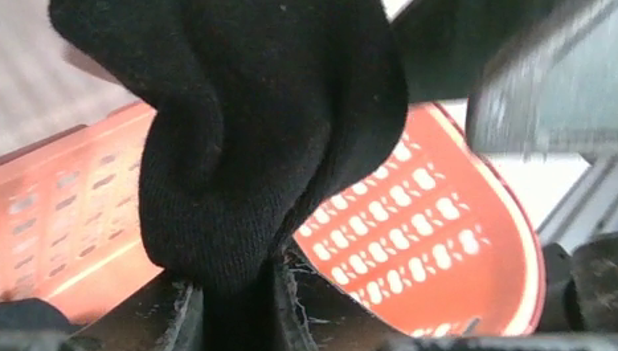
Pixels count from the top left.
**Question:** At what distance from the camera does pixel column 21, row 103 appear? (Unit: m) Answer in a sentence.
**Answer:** The z-distance from the camera to pixel column 21, row 103 is 0.401 m.

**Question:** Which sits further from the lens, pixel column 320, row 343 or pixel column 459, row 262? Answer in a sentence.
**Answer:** Seen from the camera, of pixel column 459, row 262 and pixel column 320, row 343 the further one is pixel column 459, row 262.

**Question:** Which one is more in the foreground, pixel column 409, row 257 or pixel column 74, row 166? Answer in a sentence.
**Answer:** Out of pixel column 409, row 257 and pixel column 74, row 166, closest to the camera is pixel column 74, row 166.

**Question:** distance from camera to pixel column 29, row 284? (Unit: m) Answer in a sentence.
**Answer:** The z-distance from the camera to pixel column 29, row 284 is 0.311 m.

